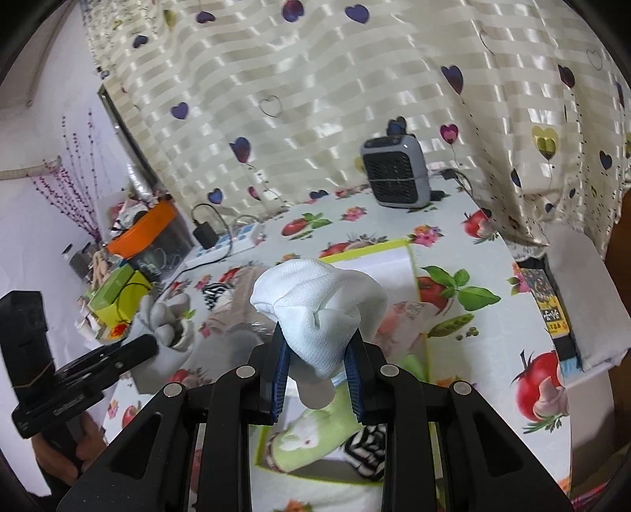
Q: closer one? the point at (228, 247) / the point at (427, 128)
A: The point at (427, 128)
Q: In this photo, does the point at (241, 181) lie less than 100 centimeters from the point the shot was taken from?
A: Yes
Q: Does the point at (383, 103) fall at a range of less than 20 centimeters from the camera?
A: No
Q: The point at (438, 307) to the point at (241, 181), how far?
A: 55.7 centimeters
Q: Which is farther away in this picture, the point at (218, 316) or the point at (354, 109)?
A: The point at (354, 109)
